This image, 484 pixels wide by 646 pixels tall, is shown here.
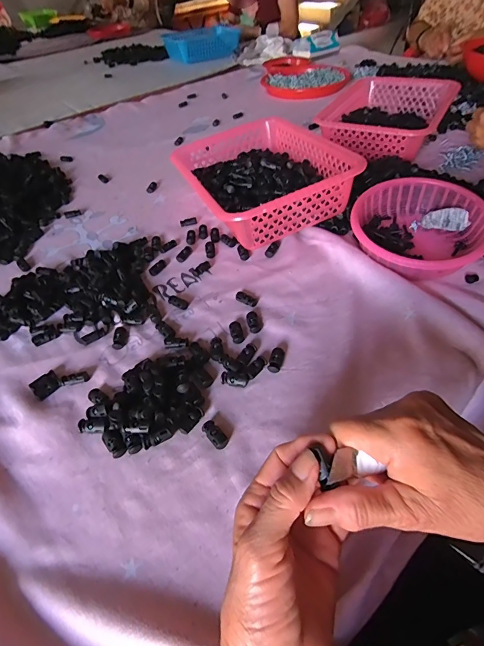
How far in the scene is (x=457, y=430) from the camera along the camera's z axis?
230 millimetres

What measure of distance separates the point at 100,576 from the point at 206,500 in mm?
91

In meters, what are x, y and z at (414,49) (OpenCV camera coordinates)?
(0.542, -0.861, 1.153)

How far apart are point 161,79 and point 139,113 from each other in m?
0.28

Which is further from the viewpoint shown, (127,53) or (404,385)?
(127,53)

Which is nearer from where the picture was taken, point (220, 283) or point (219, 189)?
point (220, 283)

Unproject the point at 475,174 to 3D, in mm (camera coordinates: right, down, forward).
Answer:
(395, -251, 626)

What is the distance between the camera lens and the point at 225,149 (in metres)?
0.67

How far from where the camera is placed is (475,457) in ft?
0.71

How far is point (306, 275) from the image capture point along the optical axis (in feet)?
1.60

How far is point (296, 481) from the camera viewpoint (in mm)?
220

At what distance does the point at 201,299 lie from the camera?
477 millimetres

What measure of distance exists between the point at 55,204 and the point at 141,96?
602mm

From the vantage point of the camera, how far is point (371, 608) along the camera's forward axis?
28.2 centimetres

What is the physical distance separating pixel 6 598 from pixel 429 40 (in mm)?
1447

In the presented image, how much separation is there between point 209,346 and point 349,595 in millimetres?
251

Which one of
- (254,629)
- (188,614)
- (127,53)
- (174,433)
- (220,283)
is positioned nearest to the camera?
(254,629)

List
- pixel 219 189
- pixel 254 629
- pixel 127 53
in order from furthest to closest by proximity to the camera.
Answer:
pixel 127 53, pixel 219 189, pixel 254 629

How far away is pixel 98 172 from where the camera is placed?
75.2 cm

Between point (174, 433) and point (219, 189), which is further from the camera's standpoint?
point (219, 189)

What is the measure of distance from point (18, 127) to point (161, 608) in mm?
1124

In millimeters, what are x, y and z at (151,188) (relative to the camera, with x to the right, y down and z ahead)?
(-168, -249, 690)

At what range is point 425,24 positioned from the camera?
112.8 cm
